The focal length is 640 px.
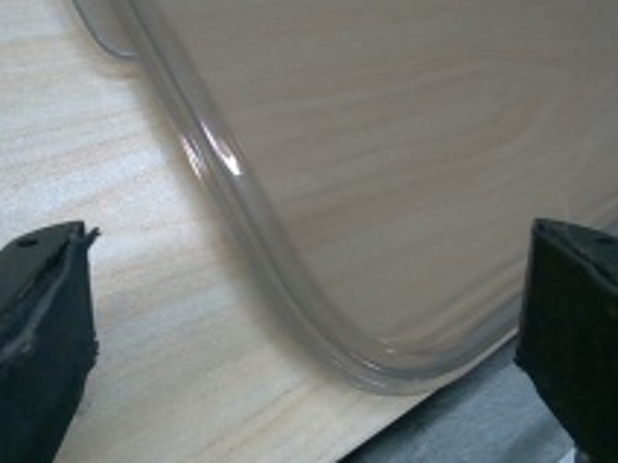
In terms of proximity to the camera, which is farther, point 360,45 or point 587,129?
point 587,129

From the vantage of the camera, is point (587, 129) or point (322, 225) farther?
point (587, 129)

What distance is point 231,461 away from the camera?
0.122 meters

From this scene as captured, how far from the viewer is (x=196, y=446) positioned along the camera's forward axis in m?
0.120

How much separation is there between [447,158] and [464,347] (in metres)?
0.057

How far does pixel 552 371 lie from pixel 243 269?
0.068 m

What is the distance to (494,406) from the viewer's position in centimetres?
28.5

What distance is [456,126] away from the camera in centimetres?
19.9

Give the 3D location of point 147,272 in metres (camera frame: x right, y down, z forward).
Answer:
(-0.033, 0.008, 0.127)

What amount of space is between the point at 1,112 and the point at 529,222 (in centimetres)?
15.2

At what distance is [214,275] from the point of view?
0.135 meters

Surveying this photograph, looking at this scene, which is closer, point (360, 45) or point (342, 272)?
point (342, 272)

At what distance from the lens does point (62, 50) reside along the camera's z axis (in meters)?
0.134

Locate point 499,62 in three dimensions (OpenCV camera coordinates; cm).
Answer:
(6.6, -5.9, 22.5)

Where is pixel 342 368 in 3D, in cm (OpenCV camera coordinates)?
(0.7, 3.1, 14.3)

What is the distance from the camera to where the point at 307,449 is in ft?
0.432

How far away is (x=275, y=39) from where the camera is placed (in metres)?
0.171

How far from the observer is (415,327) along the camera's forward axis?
0.160 metres

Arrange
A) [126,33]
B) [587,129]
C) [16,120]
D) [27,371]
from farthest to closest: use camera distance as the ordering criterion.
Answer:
[587,129], [126,33], [16,120], [27,371]

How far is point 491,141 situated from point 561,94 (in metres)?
0.053

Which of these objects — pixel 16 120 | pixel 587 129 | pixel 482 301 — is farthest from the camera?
pixel 587 129

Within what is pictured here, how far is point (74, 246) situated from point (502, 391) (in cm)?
24.6
